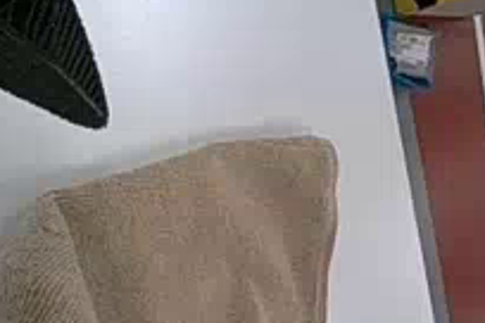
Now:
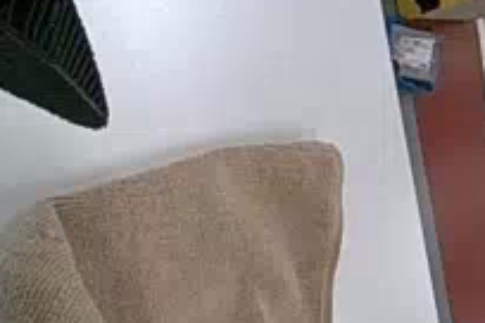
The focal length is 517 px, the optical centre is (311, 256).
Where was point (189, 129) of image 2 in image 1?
[183, 124]
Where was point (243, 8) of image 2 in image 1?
[238, 4]
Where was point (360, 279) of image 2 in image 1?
[355, 274]
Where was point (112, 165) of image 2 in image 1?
[108, 159]
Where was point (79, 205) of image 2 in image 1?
[79, 198]
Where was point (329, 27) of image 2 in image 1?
[324, 23]
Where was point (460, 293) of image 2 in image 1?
[457, 290]
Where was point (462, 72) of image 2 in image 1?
[459, 69]
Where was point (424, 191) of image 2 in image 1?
[421, 188]
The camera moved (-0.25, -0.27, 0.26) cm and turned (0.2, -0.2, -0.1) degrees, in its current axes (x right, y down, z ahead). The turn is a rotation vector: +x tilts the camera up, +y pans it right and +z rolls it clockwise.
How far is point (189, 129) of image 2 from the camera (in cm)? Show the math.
Same point in image 1: (183, 124)
Lens distortion: small
Corrected for the turn = (183, 124) rotated by (-0.2, 0.2, 0.1) degrees = (185, 126)
Shift in x = 185 - 189 = -4 px, too small to triangulate
Depth ~ 35.1 cm
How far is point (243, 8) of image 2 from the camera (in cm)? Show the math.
Same point in image 1: (238, 4)
Lens distortion: small
Corrected for the turn = (238, 4) rotated by (-0.2, 0.2, 0.1) degrees = (240, 6)
Shift in x = 240 - 243 = -3 px, too small to triangulate
Depth ~ 38.8 cm
